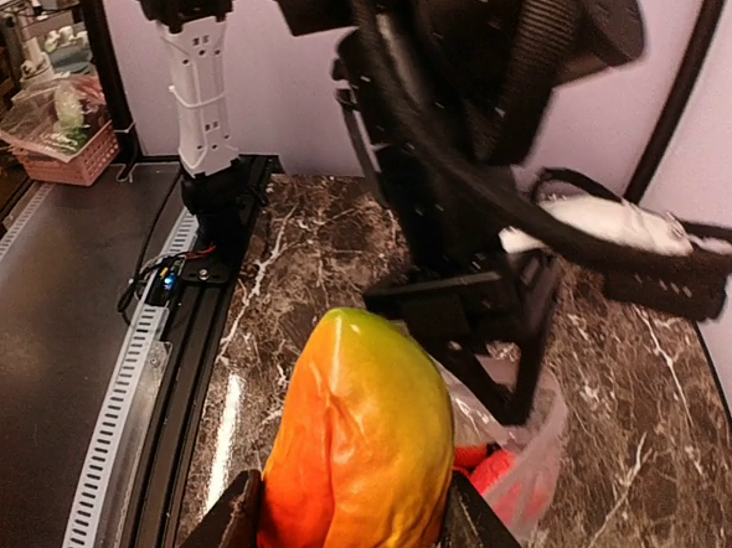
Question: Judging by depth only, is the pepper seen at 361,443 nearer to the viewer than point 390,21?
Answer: Yes

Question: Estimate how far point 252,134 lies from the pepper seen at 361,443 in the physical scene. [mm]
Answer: It comes to 749 millimeters.

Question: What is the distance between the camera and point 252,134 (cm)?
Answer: Its depth is about 73.3 centimeters.

